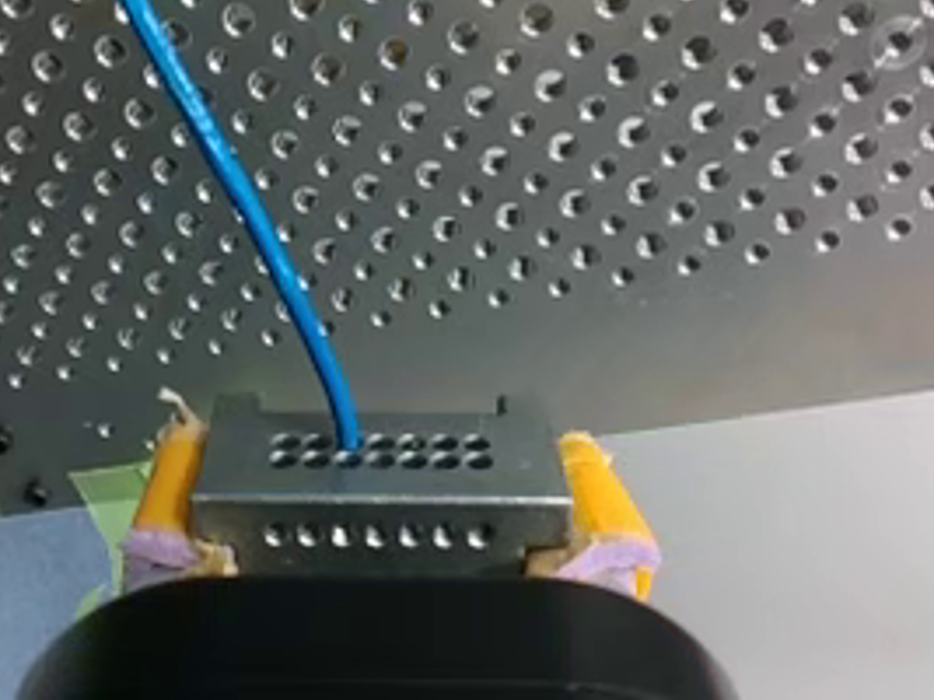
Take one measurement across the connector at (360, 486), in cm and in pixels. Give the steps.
Physical size ≈ 4.0 cm
Endpoints: (197, 484), (568, 490)
Size in pixels = √((568 - 197)² + (490 - 484)²) = 371 px
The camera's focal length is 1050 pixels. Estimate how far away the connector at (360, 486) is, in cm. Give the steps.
Distance from the camera = focal length · physical size / size in pixels = 1050 · 4.0 / 371 = 11.3 cm
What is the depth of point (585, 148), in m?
0.31
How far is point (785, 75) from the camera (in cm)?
28.9
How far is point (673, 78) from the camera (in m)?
0.29
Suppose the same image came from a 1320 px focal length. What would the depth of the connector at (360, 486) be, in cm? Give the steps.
Distance from the camera = focal length · physical size / size in pixels = 1320 · 4.0 / 371 = 14.2 cm
